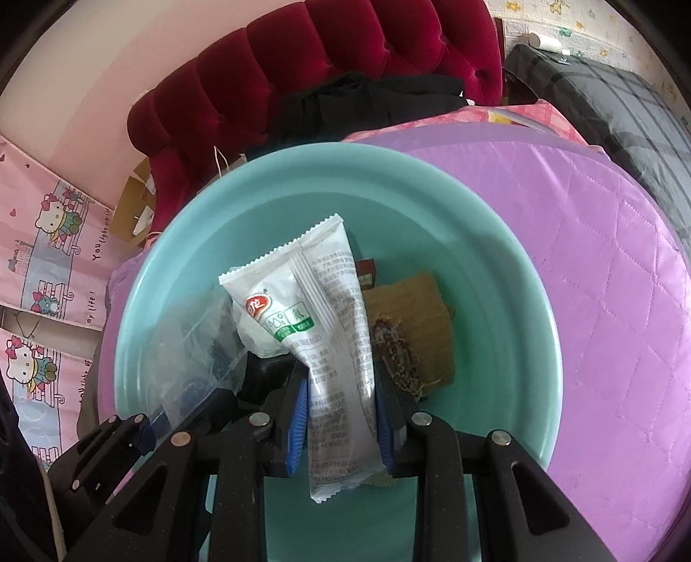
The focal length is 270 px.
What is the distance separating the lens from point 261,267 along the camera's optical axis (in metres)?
0.124

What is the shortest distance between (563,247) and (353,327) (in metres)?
0.182

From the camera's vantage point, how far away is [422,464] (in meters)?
0.065

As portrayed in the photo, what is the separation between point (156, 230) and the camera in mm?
673

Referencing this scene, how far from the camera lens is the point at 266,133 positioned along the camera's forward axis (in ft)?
2.276

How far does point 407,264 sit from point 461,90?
764 millimetres

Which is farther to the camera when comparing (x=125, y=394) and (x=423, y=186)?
(x=125, y=394)

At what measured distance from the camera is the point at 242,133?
67.2cm

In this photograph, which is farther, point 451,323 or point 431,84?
point 431,84

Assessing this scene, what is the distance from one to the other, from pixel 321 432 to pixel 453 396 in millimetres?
88

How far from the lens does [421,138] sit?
22.3 cm

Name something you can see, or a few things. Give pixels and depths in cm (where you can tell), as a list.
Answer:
- small dark red packet [366, 273]: 17.8 cm
- brown paper packet [410, 329]: 12.9 cm
- purple quilted cover [605, 260]
- white snack packet [320, 320]: 11.7 cm
- basin [497, 260]: 9.1 cm

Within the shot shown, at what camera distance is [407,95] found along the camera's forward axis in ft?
1.660

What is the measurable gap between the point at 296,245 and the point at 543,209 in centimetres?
19.9

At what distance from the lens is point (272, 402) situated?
90 mm

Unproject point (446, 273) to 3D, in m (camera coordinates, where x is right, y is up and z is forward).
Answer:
(0.053, 0.013, 0.125)

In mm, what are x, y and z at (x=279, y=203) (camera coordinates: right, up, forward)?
(-41, 64, 165)
